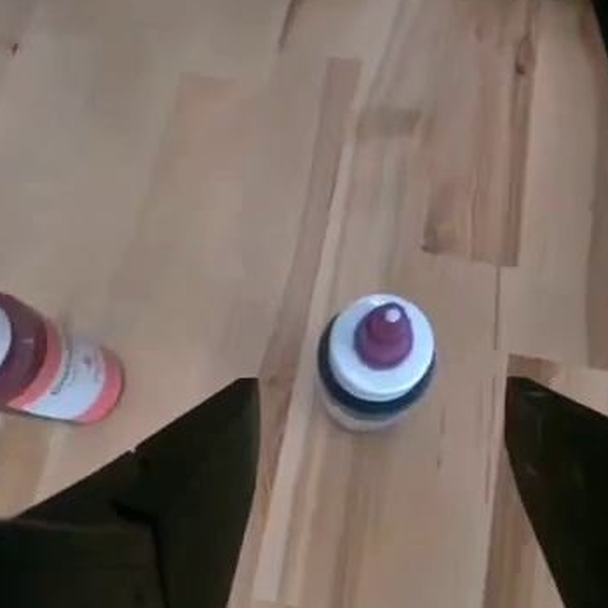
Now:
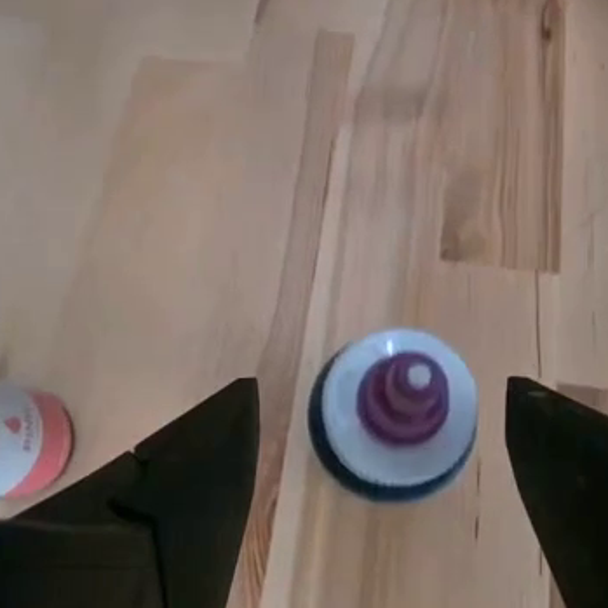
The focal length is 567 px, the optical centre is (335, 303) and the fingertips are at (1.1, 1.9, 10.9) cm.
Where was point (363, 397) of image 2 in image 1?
[353, 334]
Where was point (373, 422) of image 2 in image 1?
[359, 350]
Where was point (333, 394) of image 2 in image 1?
[332, 339]
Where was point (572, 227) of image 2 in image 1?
[530, 231]
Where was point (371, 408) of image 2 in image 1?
[358, 341]
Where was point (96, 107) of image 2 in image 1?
[143, 113]
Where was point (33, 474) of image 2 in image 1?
[98, 402]
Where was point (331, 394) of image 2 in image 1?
[331, 340]
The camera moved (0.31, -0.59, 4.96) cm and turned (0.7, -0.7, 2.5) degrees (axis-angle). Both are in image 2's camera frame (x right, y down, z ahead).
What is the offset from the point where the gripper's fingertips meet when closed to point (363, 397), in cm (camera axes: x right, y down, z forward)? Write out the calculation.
Same point in image 1: (353, 334)
Lens distortion: small
With the camera's turn undone = (353, 334) rotated by (-0.7, 0.7, -2.5) degrees = (361, 340)
Parallax in y = 340 - 397 = -57 px
Pixels from centre = 340 - 303 = 37 px
Depth = (focal length · move down - pixels from centre · move ahead) / parallax = (567 · (-0.59) - 37 · 4.96) / (-57) = (-334.53 - 183.52) / (-57) = -518.05 / (-57) = 9.1 cm
Right of the camera = (x - centre x) · depth / focal length = (363 - 335) · 9.1 / 567 = 0.4 cm
Down from the camera = (y - centre y) · depth / focal length = (397 - 303) · 9.1 / 567 = 1.5 cm
From the fingertips = (right, down, depth) - fingertips = (0.4, 1.5, 9.1) - (1.1, 1.9, 10.9) = (-0.7, -0.4, -1.8) cm
Would the fingertips close on that exact spot? yes
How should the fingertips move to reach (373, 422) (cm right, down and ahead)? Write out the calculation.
Same point in image 1: (359, 350)
Lens distortion: small
With the camera's turn undone = (359, 350) rotated by (-0.7, 0.7, -2.5) degrees = (368, 356)
Parallax in y = 356 - 422 = -66 px
Pixels from centre = 356 - 303 = 53 px
Depth = (focal length · move down - pixels from centre · move ahead) / parallax = (567 · (-0.59) - 53 · 4.96) / (-66) = (-334.53 - 262.88) / (-66) = -597.41 / (-66) = 9.1 cm
Right of the camera = (x - centre x) · depth / focal length = (373 - 335) · 9.1 / 567 = 0.6 cm
Down from the camera = (y - centre y) · depth / focal length = (422 - 303) · 9.1 / 567 = 1.9 cm
From the fingertips = (right, down, depth) - fingertips = (0.6, 1.9, 9.1) - (1.1, 1.9, 10.9) = (-0.5, 0.0, -1.8) cm
Would the fingertips close on that exact spot? yes
